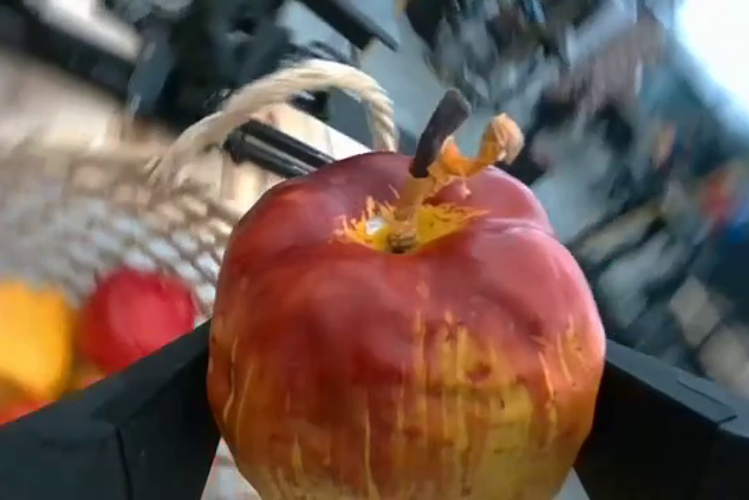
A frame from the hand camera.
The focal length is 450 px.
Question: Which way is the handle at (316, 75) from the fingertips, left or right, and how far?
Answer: left by 2.5 cm

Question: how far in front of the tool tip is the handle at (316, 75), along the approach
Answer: 12.9 cm

